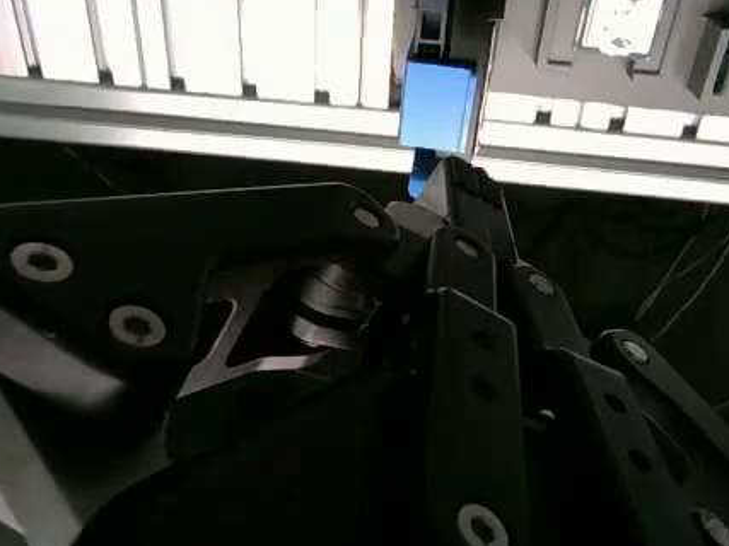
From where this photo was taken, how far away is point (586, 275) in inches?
54.9 inches

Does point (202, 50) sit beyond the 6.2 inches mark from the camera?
Yes

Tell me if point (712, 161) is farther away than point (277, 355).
Yes

